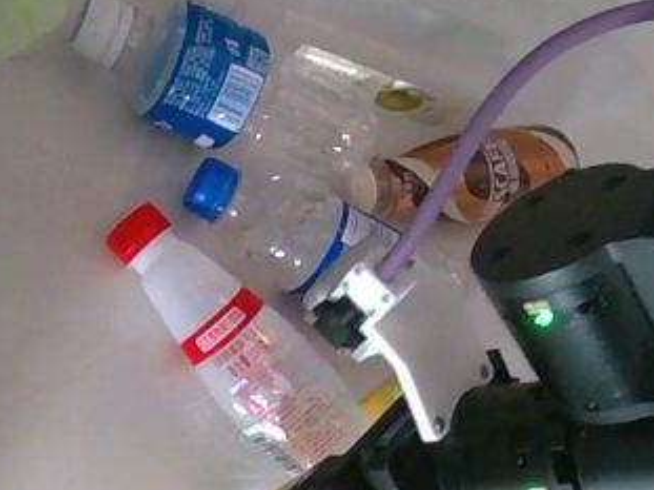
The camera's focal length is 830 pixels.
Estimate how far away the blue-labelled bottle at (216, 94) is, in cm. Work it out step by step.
Physical size: about 6.0 cm
Edge pixels: (194, 141), (249, 30)
Apparent size = sqrt((249 - 194)^2 + (141 - 30)^2) = 124 px
Depth = focal length * physical size / apparent size = 830 * 6.0 / 124 = 40.2 cm
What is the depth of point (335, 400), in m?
0.41
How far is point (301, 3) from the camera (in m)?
0.45
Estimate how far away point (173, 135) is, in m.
0.44
